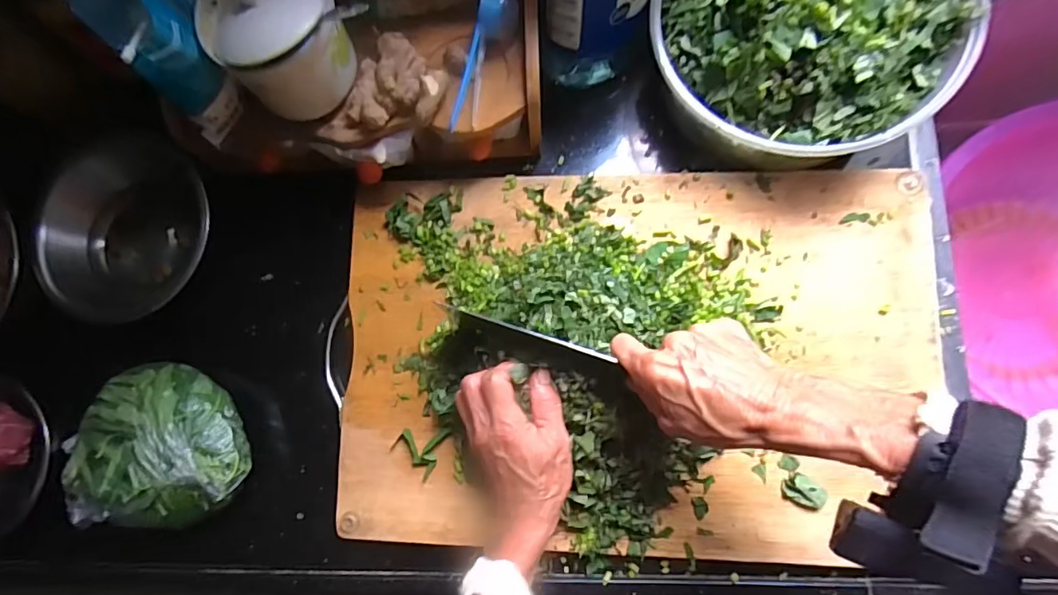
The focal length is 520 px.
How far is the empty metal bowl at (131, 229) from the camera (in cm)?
51.0
